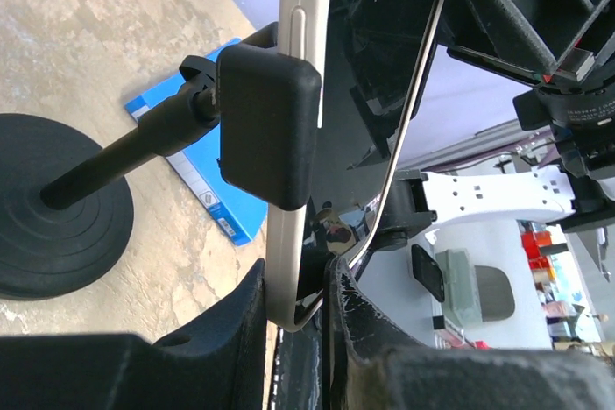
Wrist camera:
In this wrist camera shot, should the black clamp stand at <41, 223> be moved to the right or to the left to line up with the gripper? -> right
Would you say the phone at <358, 31> is to the left of my fingertips? Reply YES or NO. -> NO.
Is the phone at <358, 31> farther from the camera than the black clamp stand at <41, 223>? Answer farther if so, closer if not. -> closer
In the camera image, is the phone at <358, 31> up or down from the black clamp stand at <41, 223>? -> up
